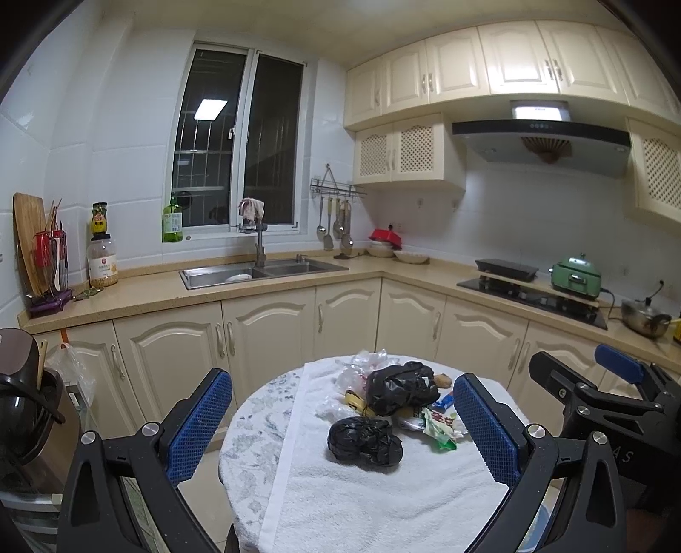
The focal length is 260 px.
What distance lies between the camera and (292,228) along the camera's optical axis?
1.88 meters

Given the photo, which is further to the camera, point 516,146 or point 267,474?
point 516,146

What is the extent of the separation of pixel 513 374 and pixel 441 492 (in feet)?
3.15

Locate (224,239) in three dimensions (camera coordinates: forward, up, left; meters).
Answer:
(1.520, 0.361, 0.719)

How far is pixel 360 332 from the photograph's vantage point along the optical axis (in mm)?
1565

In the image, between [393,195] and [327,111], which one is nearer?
[327,111]

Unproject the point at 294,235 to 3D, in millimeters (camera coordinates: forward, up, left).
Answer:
(1840, 445, 341)

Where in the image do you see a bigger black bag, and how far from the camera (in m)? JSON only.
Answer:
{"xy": [400, 388], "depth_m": 0.465}

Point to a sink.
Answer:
(260,272)

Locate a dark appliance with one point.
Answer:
[26,396]

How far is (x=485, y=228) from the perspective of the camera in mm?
1601

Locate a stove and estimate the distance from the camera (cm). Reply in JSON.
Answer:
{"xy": [532, 294], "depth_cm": 109.9}

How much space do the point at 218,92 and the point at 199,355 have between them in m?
1.62

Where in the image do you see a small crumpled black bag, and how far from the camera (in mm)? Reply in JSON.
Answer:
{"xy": [365, 440], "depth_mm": 399}

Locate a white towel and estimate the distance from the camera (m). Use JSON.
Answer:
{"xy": [383, 502], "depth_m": 0.308}

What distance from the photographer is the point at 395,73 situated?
135.8 cm

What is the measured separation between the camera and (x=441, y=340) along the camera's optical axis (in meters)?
1.33

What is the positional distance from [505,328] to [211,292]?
1244 mm

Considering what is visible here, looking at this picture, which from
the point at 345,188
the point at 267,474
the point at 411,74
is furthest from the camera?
the point at 345,188

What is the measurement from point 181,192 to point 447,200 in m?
1.79

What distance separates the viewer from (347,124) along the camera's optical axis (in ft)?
5.89

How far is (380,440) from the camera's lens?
400 mm

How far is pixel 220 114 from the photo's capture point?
1.33 m
